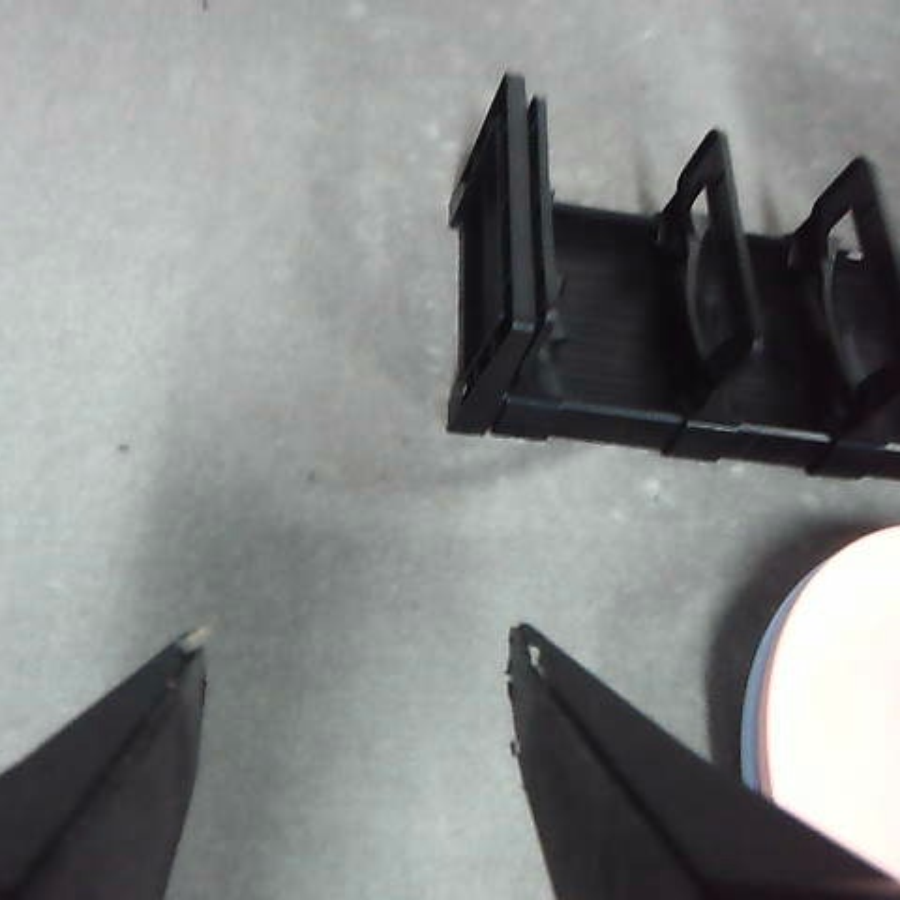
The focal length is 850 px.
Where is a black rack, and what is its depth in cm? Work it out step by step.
Location: (675, 332)
Edge pixels: (684, 456), (722, 134)
Size in the image = √((722 - 684)² + (456 - 134)²) = 324 px
True size ≈ 13.1 cm
Distance from the camera = focal length × true size / size in the image = 850 × 13.1 / 324 = 34.4 cm
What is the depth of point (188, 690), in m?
0.109
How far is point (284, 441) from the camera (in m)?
0.339
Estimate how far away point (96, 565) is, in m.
0.305
